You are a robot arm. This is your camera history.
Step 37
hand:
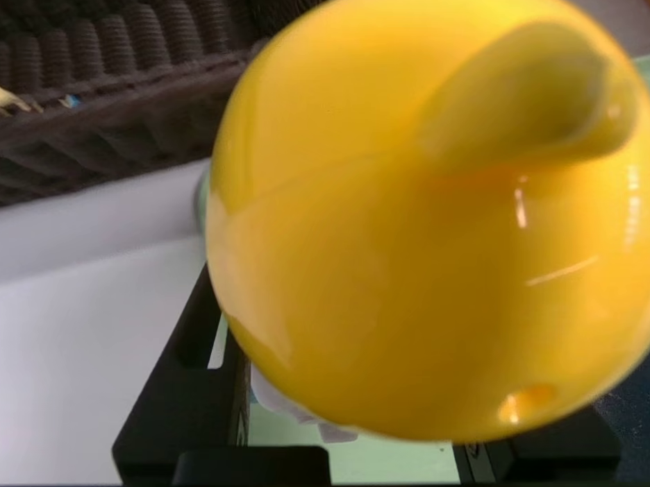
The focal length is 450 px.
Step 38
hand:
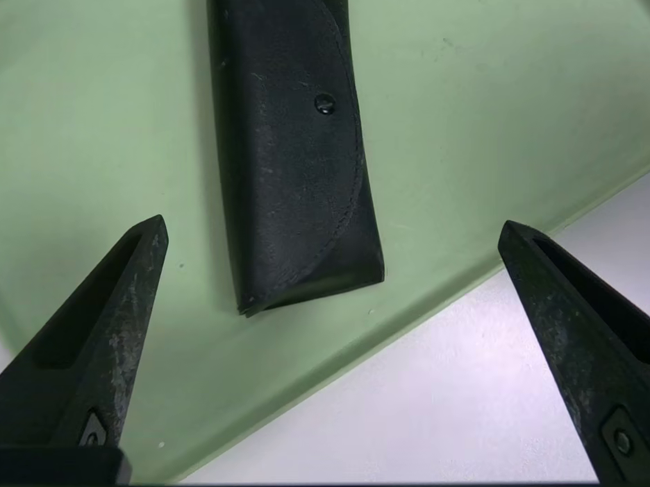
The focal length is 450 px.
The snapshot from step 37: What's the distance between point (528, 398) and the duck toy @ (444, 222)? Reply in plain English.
My estimate is 34 millimetres.

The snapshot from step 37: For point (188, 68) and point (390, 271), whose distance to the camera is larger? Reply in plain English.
Point (188, 68) is deeper.

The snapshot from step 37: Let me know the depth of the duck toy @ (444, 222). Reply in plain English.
Somewhere near 70 millimetres.

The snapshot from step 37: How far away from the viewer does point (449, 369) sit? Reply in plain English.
Its depth is about 73 millimetres.

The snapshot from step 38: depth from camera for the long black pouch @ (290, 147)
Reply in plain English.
Somewhere near 192 millimetres.

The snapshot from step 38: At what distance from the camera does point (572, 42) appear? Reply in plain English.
Estimated at 249 millimetres.

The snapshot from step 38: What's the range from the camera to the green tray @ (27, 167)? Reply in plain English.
Roughly 220 millimetres.

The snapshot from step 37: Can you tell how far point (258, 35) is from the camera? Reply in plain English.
Somewhere near 295 millimetres.

